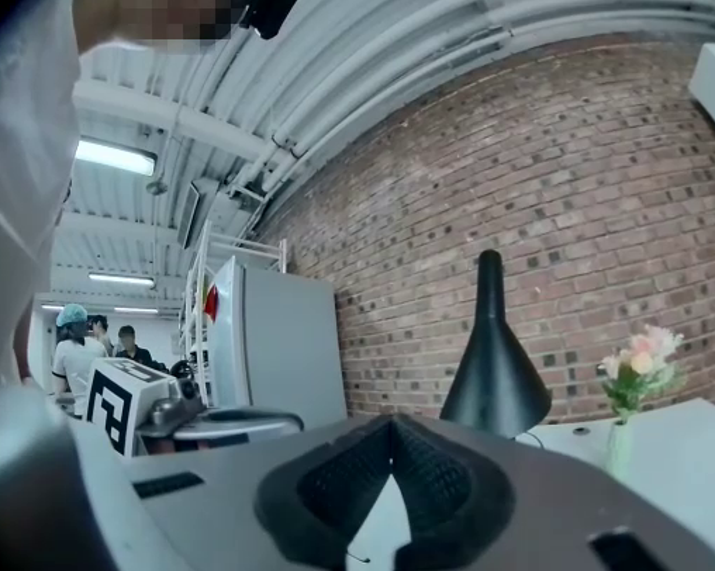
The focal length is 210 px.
[request] How far is point column 304, row 214 away from the lamp at column 494, row 360?
[1] 128 inches
[2] 37 inches
[3] 69 inches
[4] 20 inches
[reply] [3] 69 inches
[request] Let me know the depth of point column 304, row 214.
[1] 153 inches
[2] 231 inches
[3] 67 inches
[4] 101 inches
[reply] [3] 67 inches
[request] quick q: point column 579, row 342 farther from cam than the lamp at column 494, row 360?
[1] No
[2] Yes
[reply] [2] Yes
[request] how far point column 435, row 252 from point column 579, row 342
[1] 26 inches
[2] 13 inches
[3] 7 inches
[4] 4 inches
[reply] [1] 26 inches
[request] the depth at point column 275, row 165?
[1] 66 inches
[2] 31 inches
[reply] [1] 66 inches
[request] Does point column 275, row 293 lie beyond 80 inches of the camera?
[1] No
[2] Yes
[reply] [1] No
[request] Tell me how far into the scene point column 515, row 262 sits, measured from the camera.
[1] 40 inches
[2] 10 inches
[3] 16 inches
[4] 25 inches
[reply] [4] 25 inches
[request] Estimate depth: point column 200, row 238.
[1] 58 inches
[2] 98 inches
[3] 34 inches
[reply] [2] 98 inches
